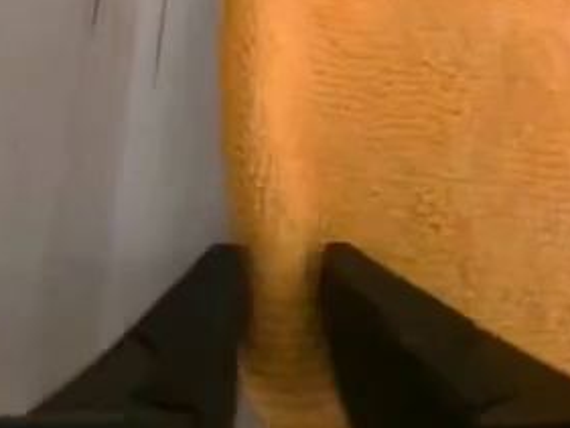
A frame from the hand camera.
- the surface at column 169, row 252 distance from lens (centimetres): 10.4
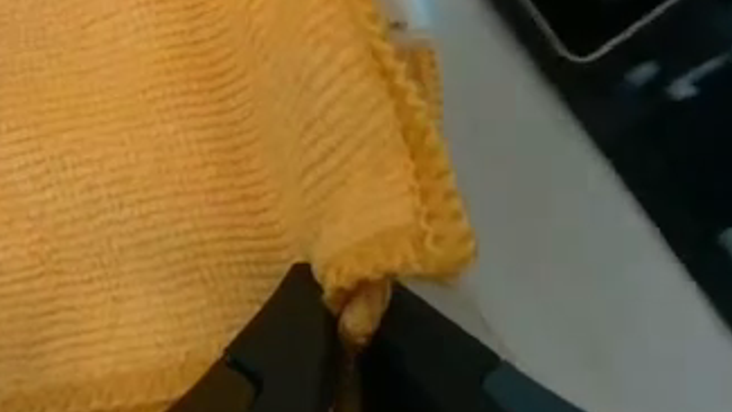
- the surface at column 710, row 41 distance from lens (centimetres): 18.9
